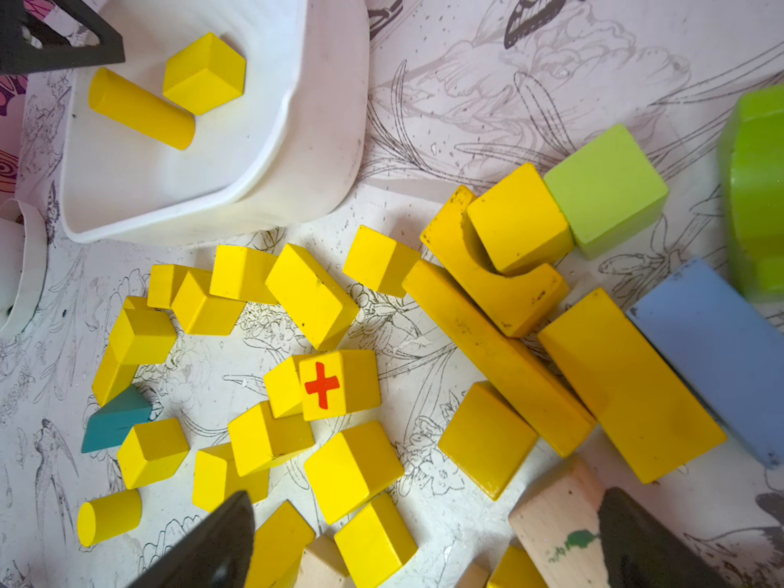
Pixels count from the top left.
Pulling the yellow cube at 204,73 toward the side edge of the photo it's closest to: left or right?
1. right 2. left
2
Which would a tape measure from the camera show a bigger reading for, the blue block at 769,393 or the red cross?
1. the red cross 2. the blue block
1
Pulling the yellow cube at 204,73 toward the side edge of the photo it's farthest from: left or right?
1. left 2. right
2
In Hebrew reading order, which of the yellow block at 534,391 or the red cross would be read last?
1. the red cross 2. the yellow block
1
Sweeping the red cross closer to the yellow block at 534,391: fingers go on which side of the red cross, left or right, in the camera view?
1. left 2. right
1
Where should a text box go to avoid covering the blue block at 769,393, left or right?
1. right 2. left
2
